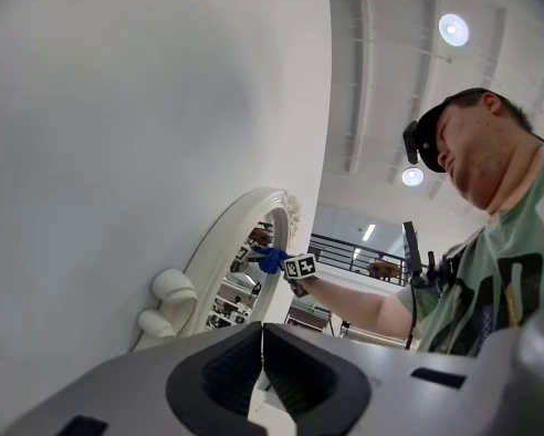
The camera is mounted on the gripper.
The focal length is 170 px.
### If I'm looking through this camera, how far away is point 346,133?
About 185.8 in.

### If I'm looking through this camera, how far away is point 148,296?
About 7.1 in.

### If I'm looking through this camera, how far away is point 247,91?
About 11.8 in.

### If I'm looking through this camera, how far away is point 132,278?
About 6.2 in.

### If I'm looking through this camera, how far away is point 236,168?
About 12.9 in.

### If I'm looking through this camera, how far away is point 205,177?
About 10.0 in.

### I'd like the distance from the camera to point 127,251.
Its depth is about 5.9 in.

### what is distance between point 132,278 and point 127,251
approx 1.4 in

